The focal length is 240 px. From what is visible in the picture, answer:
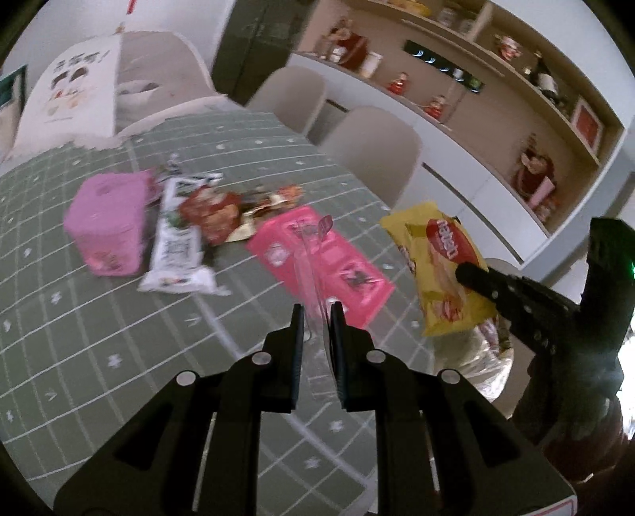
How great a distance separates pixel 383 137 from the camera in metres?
0.88

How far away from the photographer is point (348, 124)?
900 millimetres

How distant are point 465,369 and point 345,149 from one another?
2.925ft

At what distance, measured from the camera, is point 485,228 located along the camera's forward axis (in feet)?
3.04

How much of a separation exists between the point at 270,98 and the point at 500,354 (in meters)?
1.31

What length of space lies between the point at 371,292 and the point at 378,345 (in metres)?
0.07

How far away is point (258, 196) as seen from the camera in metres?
0.31

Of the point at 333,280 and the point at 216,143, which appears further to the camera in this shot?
the point at 216,143

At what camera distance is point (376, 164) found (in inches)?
36.19

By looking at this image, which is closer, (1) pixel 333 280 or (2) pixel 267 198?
(1) pixel 333 280

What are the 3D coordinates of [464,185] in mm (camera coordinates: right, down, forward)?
(666, -304, 911)

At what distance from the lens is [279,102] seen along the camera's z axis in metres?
1.01

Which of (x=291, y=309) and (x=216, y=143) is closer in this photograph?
(x=291, y=309)

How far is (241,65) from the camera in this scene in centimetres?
128.3

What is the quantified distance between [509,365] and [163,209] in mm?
582

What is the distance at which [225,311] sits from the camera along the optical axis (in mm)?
243

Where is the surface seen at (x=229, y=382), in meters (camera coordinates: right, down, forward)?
(-0.026, 0.039, 0.064)

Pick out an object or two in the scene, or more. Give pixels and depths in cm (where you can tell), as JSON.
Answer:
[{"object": "white packet", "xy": [176, 255], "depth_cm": 22.7}, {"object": "flat pink box", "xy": [341, 270], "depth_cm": 29.4}, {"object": "red snack bag", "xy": [214, 214], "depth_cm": 26.2}, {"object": "thin clear wrapper", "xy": [308, 270]}, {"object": "pink tub", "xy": [105, 227]}, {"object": "crinkly trash bag", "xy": [476, 358], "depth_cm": 28.0}]
